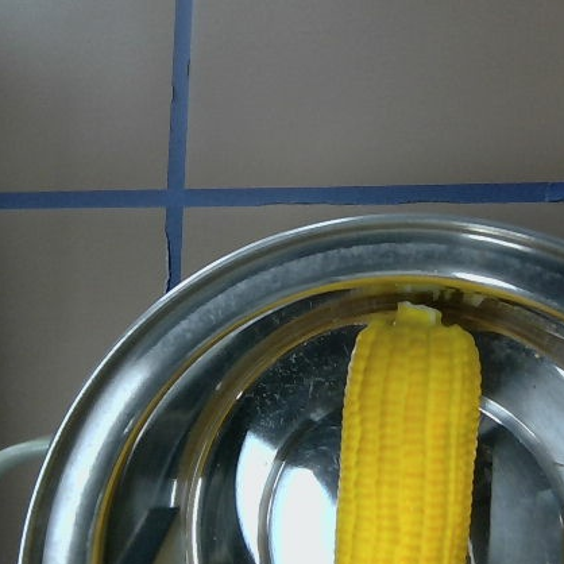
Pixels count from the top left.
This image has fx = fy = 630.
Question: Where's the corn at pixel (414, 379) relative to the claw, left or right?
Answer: Right.

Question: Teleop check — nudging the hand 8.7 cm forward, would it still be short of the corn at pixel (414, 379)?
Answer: Nope.

